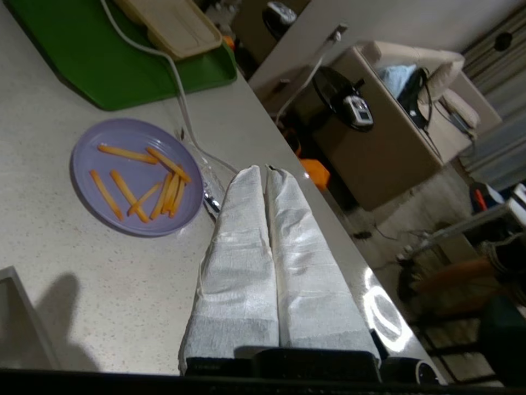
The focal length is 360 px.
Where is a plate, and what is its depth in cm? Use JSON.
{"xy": [95, 153], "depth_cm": 48.6}
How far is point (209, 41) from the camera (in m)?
0.661
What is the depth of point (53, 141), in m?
0.479
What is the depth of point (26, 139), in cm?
46.1
